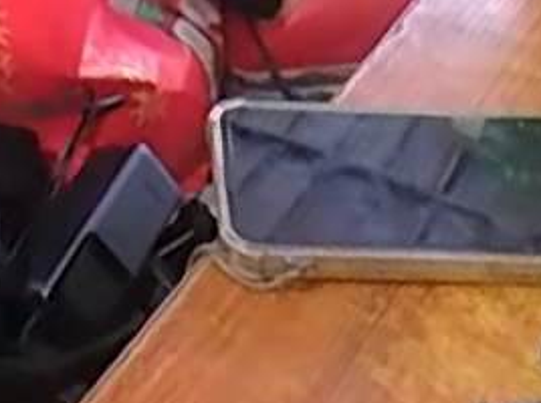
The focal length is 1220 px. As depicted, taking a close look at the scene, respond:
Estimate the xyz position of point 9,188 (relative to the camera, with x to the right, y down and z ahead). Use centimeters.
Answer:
(-16.4, -0.8, 75.8)

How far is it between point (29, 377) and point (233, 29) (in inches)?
13.03

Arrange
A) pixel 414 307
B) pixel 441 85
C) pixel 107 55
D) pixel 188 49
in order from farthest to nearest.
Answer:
pixel 188 49, pixel 107 55, pixel 441 85, pixel 414 307

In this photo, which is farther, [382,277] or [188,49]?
[188,49]

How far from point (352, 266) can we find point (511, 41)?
162 millimetres

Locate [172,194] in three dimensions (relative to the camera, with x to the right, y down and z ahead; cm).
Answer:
(-6.3, -0.5, 79.0)

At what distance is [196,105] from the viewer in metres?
0.844

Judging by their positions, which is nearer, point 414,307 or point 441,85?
point 414,307

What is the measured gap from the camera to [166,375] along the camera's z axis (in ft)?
1.126

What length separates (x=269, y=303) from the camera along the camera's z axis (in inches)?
14.59

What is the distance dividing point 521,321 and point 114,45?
1.520ft

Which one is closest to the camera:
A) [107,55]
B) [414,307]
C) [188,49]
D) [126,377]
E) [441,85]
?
[126,377]

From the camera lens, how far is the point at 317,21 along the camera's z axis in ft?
2.905

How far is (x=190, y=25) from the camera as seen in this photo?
868mm

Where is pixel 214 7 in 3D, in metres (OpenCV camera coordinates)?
(-0.041, -0.143, 0.892)

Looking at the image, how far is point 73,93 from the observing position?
2.460 ft

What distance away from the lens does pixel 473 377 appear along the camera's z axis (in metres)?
0.359

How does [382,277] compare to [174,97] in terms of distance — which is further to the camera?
[174,97]

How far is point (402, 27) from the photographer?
0.490 m

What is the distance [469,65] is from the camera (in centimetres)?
47.7

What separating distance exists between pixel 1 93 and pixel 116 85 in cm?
7.6

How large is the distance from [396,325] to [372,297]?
12 mm

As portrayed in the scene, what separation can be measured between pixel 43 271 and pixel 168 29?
20.9 centimetres
